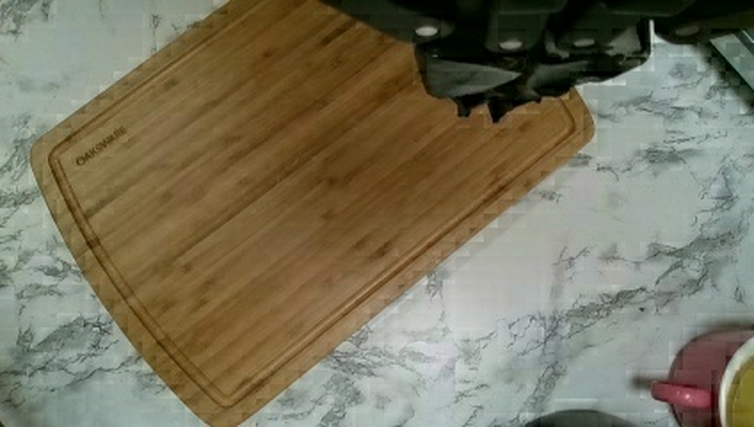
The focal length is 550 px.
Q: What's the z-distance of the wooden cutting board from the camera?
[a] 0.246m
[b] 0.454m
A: [b] 0.454m
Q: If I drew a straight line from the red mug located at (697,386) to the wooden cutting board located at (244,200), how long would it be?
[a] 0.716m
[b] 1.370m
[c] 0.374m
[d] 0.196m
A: [c] 0.374m
